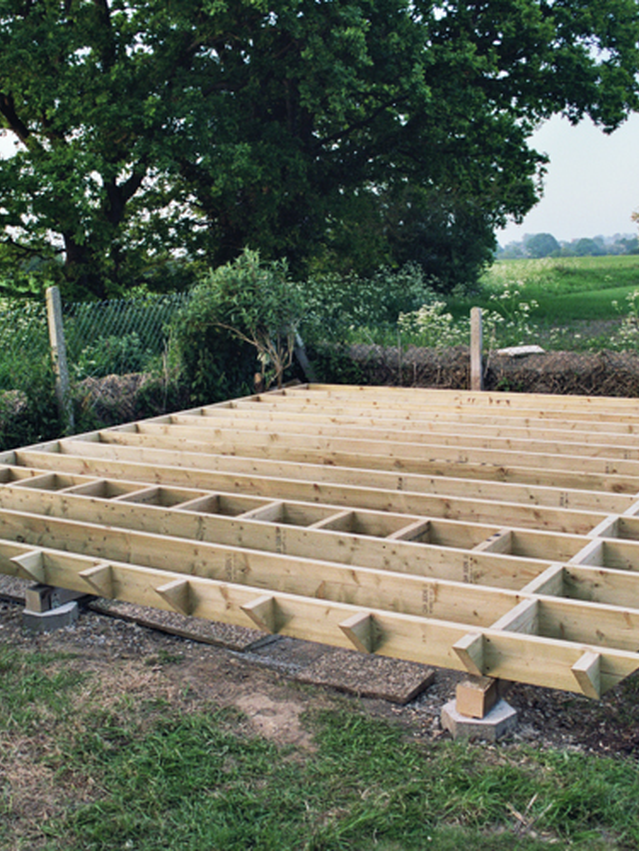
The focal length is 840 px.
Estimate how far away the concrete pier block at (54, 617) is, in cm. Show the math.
Edges: (22, 623), (79, 613)
Physical span ≈ 26.0 cm
Span in the image = √((79 - 22)² + (623 - 613)²) = 58 px
Depth = focal length × physical span / span in the image = 840 × 26.0 / 58 = 376.6 cm
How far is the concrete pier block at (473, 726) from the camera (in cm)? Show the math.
Edges: (440, 721), (517, 720)
Physical span ≈ 25.0 cm
Span in the image = √((517 - 440)² + (721 - 720)²) = 77 px
Depth = focal length × physical span / span in the image = 840 × 25.0 / 77 = 272.7 cm
